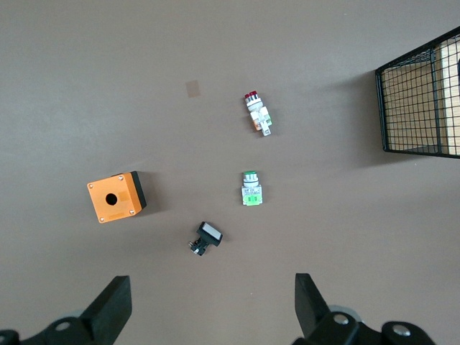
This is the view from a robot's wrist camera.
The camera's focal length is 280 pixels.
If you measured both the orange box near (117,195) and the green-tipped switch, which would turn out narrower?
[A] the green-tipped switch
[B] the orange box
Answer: [A] the green-tipped switch
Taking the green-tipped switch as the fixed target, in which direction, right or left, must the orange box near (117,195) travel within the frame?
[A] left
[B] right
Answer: [B] right
